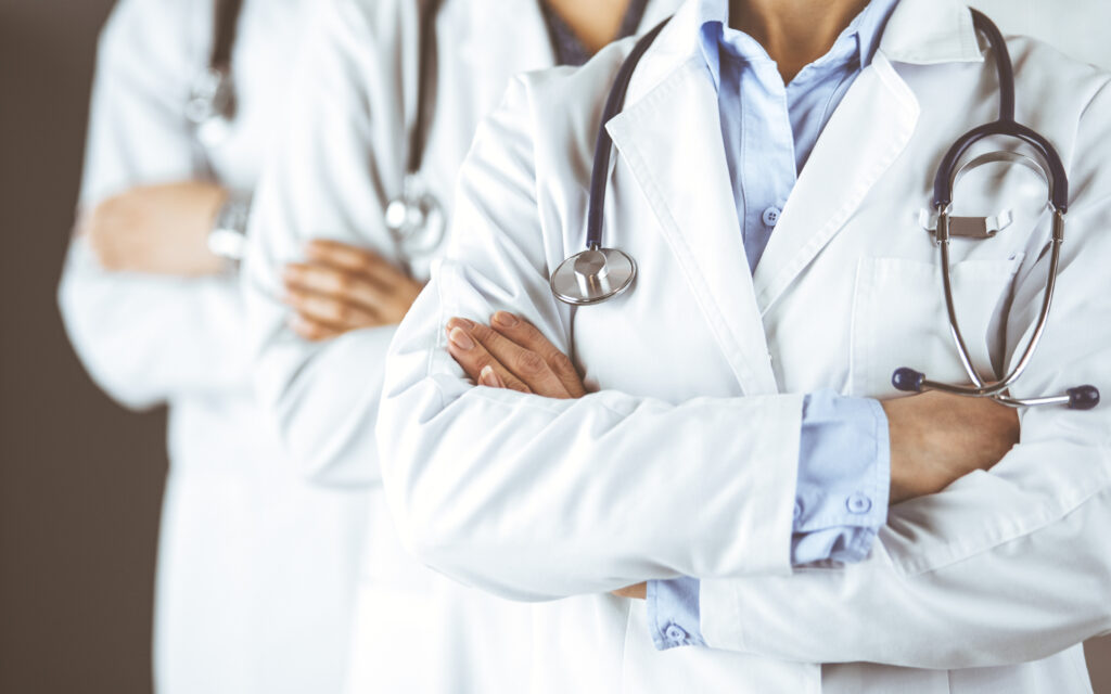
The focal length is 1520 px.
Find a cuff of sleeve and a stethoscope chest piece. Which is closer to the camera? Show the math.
Cuff of sleeve: at (840, 477), depth ≈ 74.0 cm
Stethoscope chest piece: at (594, 277), depth ≈ 81.7 cm
Comparison: 74.0 < 81.7
Closer to the camera: cuff of sleeve
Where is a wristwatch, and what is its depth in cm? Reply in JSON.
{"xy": [230, 228], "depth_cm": 128.4}
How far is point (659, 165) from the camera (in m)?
0.854
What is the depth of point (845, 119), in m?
0.844
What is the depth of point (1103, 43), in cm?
109.9
